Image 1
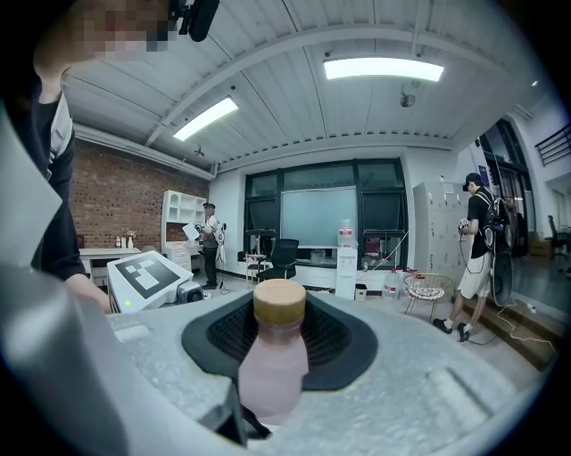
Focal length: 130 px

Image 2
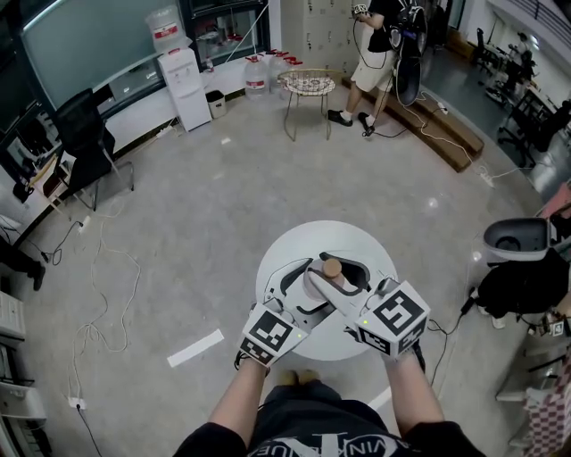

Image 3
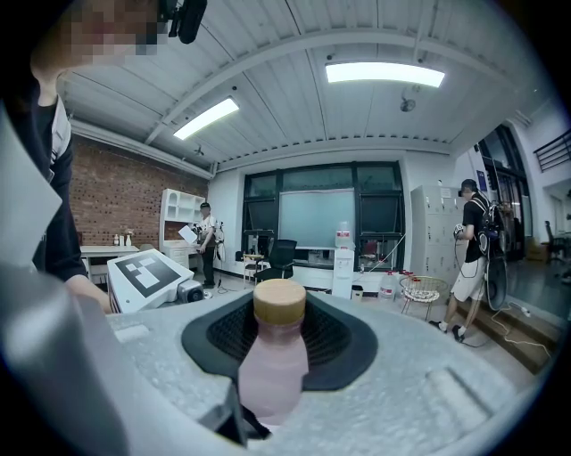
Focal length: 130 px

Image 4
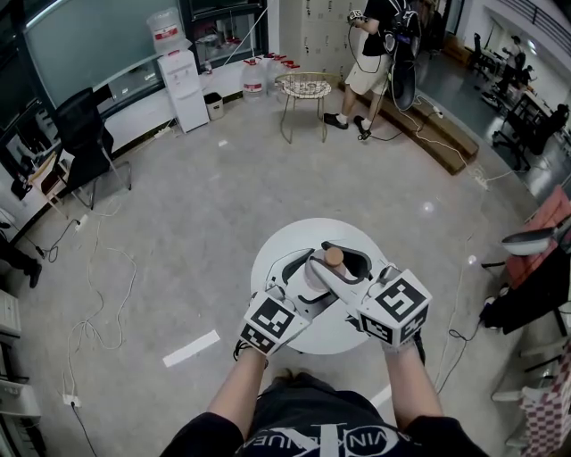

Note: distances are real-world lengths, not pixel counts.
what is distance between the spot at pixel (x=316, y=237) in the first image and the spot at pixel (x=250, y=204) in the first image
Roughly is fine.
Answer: Approx. 180 centimetres.
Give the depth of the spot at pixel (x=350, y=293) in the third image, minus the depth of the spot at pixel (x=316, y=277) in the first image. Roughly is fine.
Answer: -50 centimetres.
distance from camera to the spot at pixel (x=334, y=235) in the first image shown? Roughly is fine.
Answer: Approx. 258 centimetres.
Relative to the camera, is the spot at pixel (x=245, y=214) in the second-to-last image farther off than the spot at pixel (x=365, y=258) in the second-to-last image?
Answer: Yes.
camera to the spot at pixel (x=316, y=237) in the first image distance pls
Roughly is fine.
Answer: Approx. 271 centimetres.
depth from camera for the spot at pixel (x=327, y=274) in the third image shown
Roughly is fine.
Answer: Approx. 229 centimetres.
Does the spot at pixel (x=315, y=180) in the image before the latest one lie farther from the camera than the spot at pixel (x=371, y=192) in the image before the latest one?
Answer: Yes.
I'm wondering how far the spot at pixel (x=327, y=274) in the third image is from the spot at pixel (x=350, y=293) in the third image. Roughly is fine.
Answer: Approx. 55 centimetres.
